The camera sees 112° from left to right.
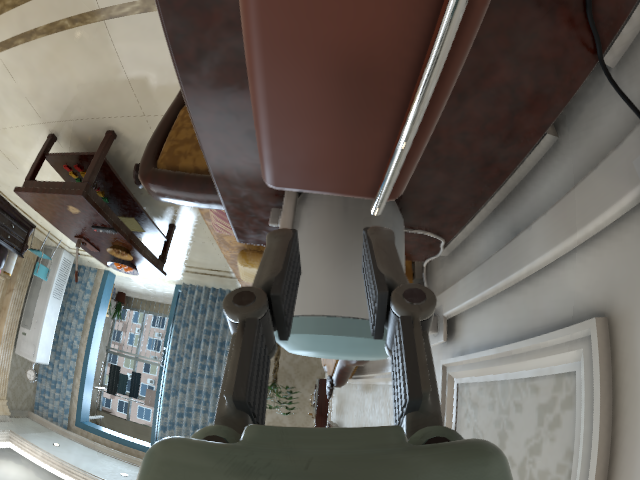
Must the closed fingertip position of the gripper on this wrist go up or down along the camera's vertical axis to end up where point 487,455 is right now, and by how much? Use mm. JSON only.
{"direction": "down", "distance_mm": 25}

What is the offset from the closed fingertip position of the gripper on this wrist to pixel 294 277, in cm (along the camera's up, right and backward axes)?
(-0.3, -1.5, 0.1)

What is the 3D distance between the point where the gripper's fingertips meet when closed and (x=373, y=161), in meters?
0.078

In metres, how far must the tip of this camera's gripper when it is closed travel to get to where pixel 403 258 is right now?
0.352

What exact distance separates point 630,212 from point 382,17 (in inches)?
12.40

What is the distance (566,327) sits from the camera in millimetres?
281

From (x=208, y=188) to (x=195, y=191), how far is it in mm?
41

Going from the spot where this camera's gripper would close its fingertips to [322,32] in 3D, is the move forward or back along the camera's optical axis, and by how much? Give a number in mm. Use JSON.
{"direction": "back", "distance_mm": 25}

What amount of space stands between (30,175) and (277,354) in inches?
117.47

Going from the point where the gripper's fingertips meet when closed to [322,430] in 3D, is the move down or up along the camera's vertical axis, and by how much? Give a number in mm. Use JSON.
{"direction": "down", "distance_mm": 25}

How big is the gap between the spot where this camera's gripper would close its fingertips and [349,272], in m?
0.269

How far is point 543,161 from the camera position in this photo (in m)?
0.378

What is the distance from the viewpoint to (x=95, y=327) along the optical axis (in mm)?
3911

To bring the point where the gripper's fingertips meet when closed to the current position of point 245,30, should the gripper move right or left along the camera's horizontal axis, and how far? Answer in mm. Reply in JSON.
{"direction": "left", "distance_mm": 35}

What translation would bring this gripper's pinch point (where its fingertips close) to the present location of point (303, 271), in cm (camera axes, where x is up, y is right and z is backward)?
(-2.8, -2.6, -28.4)

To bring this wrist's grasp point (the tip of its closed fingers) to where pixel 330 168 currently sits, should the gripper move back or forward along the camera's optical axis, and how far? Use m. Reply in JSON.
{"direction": "forward", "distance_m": 0.056}

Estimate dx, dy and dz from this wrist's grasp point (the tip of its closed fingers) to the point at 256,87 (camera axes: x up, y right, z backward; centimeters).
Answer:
(8.4, -3.4, -0.5)

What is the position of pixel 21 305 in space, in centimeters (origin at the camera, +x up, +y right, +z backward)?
(-88.9, -405.0, -305.8)

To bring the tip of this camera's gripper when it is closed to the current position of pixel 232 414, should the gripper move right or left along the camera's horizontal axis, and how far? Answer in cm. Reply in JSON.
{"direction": "left", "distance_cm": 2.7}

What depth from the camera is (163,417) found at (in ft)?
11.188
